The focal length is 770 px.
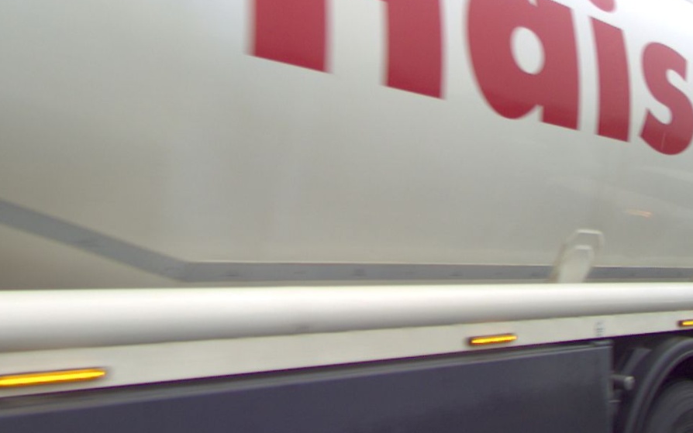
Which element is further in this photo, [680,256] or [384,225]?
[680,256]

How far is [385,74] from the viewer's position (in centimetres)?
217

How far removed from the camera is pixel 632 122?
9.96 ft

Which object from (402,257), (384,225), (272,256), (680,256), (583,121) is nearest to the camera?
(272,256)

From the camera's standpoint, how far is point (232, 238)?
1.91 m

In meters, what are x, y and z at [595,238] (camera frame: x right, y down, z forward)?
(1.01, 0.09, 3.17)

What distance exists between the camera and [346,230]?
2.17m

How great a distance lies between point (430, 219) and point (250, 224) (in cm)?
79

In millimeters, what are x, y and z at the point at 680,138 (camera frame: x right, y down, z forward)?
(1414, -314, 3352)

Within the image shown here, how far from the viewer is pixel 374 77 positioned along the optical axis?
2188mm

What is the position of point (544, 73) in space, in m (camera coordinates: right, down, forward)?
(0.65, -0.45, 2.59)

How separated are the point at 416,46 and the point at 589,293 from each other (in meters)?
1.28

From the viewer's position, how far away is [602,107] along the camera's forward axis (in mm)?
2867

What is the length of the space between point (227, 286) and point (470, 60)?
3.93 feet

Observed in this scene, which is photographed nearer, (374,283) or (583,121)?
(374,283)

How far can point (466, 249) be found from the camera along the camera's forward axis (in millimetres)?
2683

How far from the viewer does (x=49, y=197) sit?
1.61 m

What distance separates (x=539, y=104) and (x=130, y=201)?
142 cm

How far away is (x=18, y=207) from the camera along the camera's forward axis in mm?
1542

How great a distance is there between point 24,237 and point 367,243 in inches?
39.9

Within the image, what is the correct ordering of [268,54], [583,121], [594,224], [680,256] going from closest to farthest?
[268,54], [583,121], [594,224], [680,256]

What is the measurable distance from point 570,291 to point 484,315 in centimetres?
52

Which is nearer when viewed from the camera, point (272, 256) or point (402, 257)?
point (272, 256)
